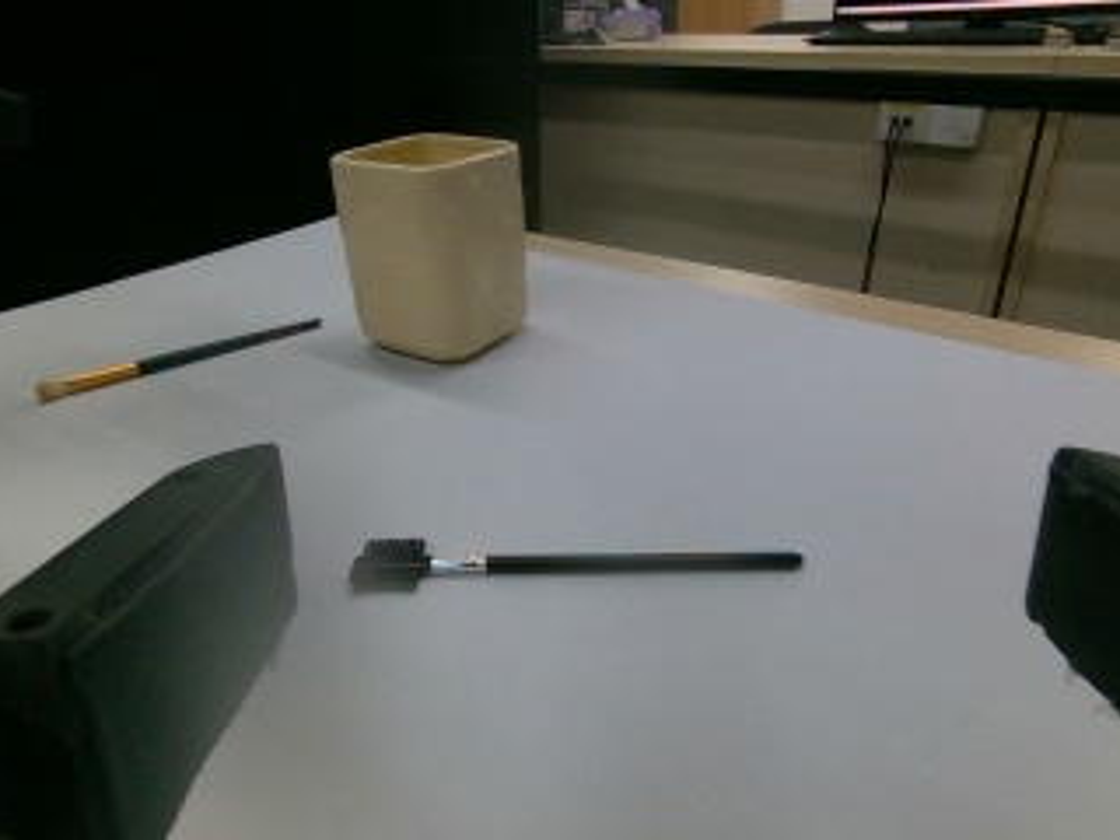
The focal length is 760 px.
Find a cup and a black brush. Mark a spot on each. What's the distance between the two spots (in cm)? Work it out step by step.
Cup: at (435, 246), depth ≈ 38.9 cm
Black brush: at (586, 565), depth ≈ 27.6 cm
Difference across the image ≈ 16.1 cm
Depth difference = 38.9 - 27.6 = 11.3 cm
Distance = √(difference across the image² + depth difference²) = √(16.1² + 11.3²) = 19.7 cm
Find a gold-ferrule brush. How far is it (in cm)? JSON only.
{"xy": [173, 362], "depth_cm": 44.0}
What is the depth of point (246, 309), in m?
0.516
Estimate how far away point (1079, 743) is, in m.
0.206
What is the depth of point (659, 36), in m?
1.775
